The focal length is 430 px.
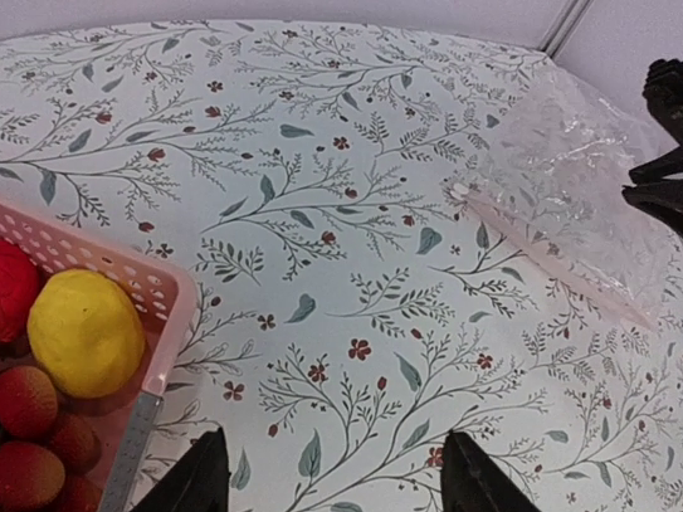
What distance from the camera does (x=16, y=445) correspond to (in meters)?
0.155

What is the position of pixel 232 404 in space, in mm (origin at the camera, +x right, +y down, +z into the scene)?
(-70, 96, 259)

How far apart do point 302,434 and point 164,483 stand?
0.673ft

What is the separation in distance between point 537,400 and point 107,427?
319 millimetres

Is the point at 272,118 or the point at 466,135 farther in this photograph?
the point at 466,135

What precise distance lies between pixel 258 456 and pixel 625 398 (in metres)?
0.340

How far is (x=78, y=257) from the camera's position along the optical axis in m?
0.216

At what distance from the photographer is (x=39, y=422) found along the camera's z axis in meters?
0.167

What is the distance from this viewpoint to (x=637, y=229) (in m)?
0.478

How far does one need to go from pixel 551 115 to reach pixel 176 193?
518 millimetres

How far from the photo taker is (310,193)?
36.0 cm

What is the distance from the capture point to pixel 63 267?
23.1cm

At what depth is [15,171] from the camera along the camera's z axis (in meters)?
0.291

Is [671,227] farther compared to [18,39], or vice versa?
[18,39]

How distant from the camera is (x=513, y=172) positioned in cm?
45.2

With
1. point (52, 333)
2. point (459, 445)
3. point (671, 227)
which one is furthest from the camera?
point (671, 227)

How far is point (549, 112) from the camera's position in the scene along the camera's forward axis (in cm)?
55.4

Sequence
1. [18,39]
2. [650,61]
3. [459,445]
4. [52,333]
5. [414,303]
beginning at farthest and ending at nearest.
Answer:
[650,61], [18,39], [414,303], [52,333], [459,445]

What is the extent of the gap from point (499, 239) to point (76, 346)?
14.12 inches

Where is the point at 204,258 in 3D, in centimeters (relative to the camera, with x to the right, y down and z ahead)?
(-10.1, 0.2, 30.5)

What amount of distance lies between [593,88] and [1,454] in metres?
0.899

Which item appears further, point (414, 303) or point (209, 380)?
point (414, 303)

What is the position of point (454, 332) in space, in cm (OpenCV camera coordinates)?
(9.0, 6.1, 32.9)
